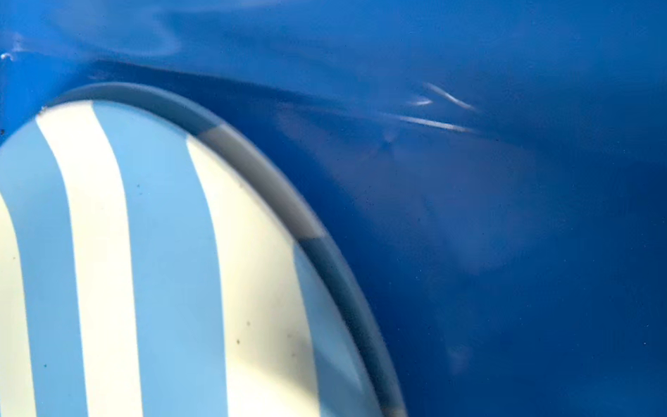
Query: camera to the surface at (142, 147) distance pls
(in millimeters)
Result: Approximately 125 millimeters.
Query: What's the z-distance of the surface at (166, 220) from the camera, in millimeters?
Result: Approximately 127 millimeters.
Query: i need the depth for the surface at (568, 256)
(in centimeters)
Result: Roughly 9.6 centimeters from the viewpoint.
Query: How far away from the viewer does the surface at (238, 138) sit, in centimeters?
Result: I'd estimate 11.7 centimeters.
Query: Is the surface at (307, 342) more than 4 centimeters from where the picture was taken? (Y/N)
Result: Y
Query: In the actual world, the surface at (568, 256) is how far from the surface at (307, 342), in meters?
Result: roughly 0.056 meters
